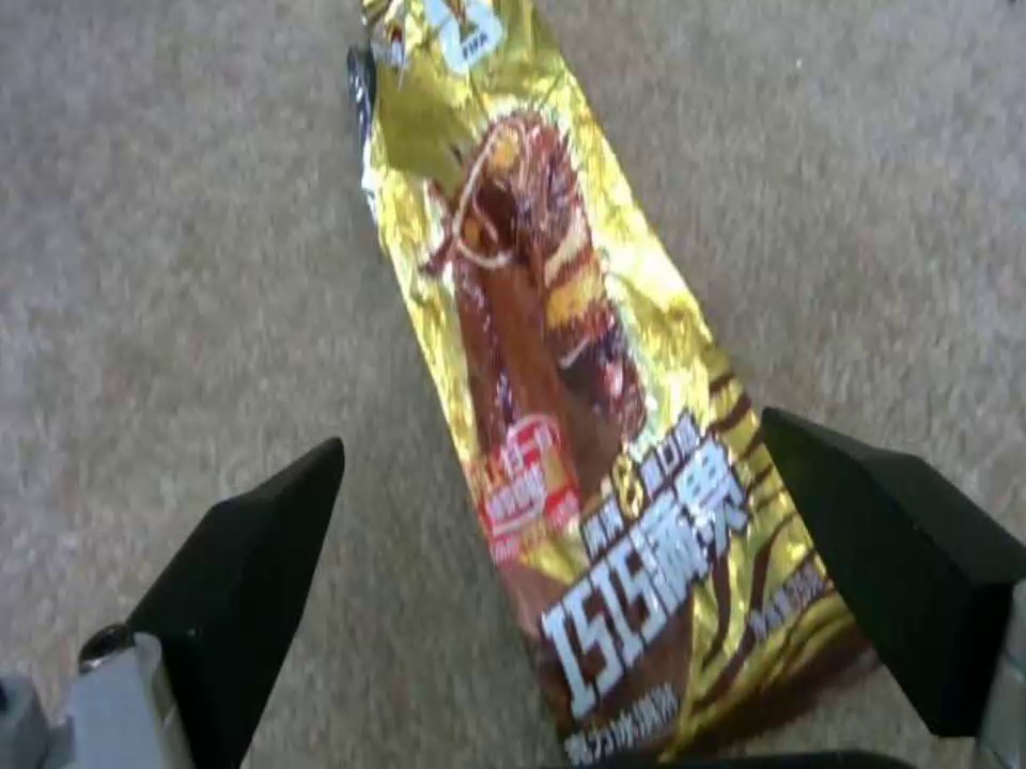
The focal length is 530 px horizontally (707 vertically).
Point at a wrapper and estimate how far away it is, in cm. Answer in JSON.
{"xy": [682, 615], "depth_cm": 11.2}
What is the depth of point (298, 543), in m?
0.099
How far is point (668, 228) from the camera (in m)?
0.158
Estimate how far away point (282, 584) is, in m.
0.094
